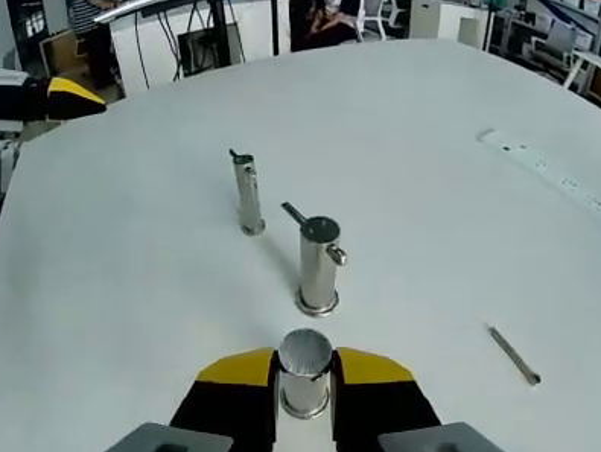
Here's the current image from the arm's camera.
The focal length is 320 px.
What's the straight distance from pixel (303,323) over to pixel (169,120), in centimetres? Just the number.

33.6

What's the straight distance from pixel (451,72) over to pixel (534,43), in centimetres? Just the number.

444.5

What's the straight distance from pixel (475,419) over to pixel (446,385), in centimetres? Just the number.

2.9

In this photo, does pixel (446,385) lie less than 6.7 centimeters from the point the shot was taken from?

No.

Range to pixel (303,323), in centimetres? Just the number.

19.0

